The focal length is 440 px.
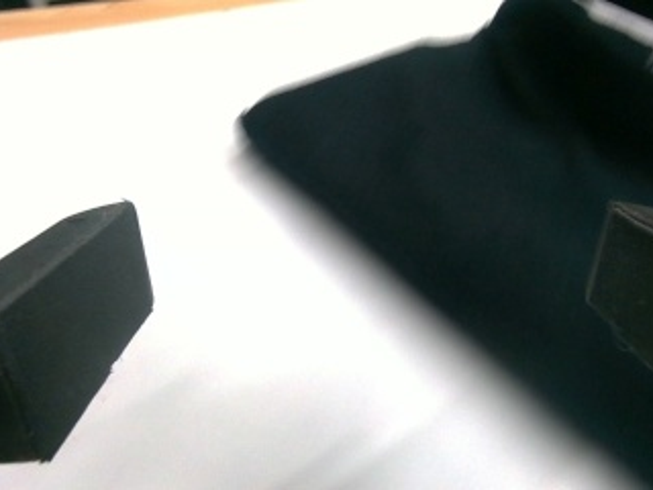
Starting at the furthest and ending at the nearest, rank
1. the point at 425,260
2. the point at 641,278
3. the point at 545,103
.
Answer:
the point at 545,103 → the point at 425,260 → the point at 641,278

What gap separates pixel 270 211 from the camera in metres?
0.207

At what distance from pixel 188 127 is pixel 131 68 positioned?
7.7 cm

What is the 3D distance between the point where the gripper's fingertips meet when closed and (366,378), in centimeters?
6.9

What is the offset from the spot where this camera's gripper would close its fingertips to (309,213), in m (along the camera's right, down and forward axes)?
(-0.018, -0.010, 0.100)

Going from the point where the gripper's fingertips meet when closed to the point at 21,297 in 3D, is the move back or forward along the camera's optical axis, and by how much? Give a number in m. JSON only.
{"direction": "back", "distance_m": 0.046}

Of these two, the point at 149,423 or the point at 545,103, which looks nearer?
the point at 149,423

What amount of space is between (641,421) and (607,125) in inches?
7.11

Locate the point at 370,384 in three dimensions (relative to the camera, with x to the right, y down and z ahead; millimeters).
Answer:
(15, 48, 152)

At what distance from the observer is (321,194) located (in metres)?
0.207

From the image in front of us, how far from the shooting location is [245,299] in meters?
0.172

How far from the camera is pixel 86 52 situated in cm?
29.7

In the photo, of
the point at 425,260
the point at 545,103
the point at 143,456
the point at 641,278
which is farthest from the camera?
the point at 545,103

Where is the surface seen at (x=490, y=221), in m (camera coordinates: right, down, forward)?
(0.076, -0.011, 0.202)

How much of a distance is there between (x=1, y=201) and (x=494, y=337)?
0.216m

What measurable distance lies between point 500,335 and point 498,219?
60 millimetres

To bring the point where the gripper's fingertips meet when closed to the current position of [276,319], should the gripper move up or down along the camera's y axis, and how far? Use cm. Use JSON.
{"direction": "down", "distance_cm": 3.2}

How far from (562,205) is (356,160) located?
0.106m

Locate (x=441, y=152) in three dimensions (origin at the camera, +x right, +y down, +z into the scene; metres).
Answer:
(0.061, -0.049, 0.233)

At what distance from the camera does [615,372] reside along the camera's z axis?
0.159 metres

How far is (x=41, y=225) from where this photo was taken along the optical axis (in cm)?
19.1

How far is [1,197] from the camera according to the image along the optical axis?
20.1 cm

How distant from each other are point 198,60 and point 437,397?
0.265m

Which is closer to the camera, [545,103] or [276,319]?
[276,319]

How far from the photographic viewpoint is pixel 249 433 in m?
0.138

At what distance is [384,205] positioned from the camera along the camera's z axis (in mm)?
207

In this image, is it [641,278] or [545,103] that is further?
[545,103]
